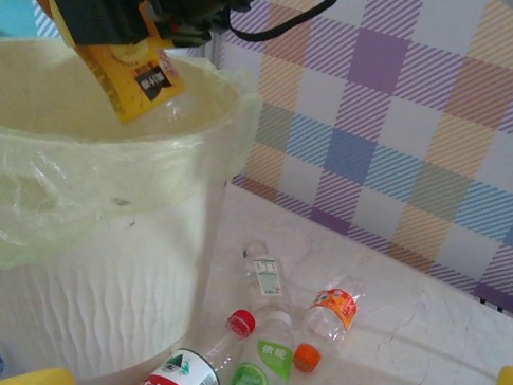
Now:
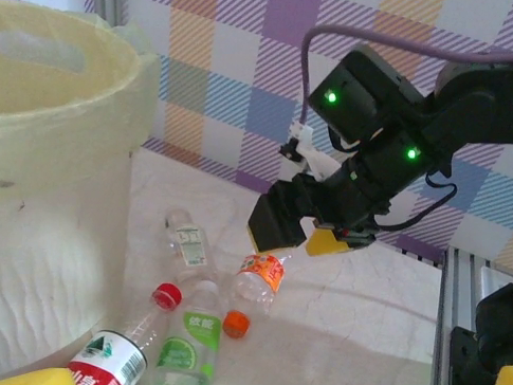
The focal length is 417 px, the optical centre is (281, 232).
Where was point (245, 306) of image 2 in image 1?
[317, 340]
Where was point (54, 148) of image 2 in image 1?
[166, 173]
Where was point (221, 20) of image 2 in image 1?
[309, 66]
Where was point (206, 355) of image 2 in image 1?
out of view
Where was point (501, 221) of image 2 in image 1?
out of view
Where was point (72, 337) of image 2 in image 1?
[154, 352]
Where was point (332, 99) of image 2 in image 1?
moved
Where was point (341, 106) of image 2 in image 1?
moved
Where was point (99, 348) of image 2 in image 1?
[178, 365]
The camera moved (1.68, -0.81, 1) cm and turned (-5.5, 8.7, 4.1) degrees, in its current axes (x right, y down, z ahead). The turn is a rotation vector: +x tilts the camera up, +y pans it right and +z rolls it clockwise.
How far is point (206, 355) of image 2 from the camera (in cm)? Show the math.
Same point in image 1: out of view, so can't triangulate
Depth by eye ≈ 42.3 cm
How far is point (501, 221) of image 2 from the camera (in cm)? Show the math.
Same point in image 1: out of view, so can't triangulate
Depth by eye ≈ 72.6 cm
